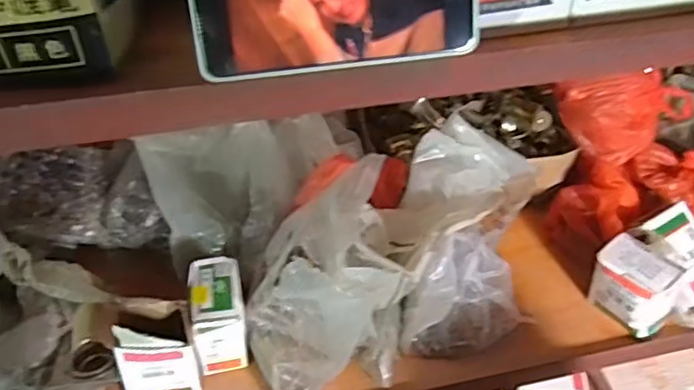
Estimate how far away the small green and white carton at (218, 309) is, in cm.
63.8
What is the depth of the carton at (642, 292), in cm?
66.0
